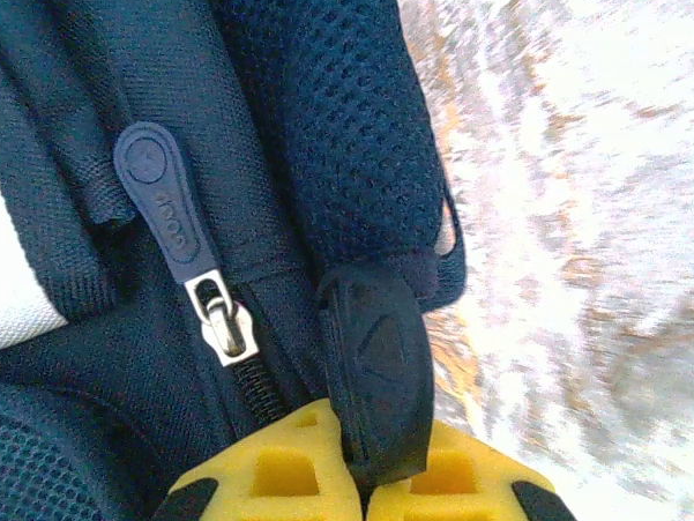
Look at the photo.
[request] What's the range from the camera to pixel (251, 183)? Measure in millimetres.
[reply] About 91 millimetres.
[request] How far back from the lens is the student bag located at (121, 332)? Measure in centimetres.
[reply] About 9.8 centimetres.
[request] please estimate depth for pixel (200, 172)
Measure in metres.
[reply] About 0.089 metres.
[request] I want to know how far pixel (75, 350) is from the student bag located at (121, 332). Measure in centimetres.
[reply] About 1.0 centimetres.
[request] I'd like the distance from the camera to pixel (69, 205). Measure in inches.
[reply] About 3.3 inches.
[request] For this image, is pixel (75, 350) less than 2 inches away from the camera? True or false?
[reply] False.
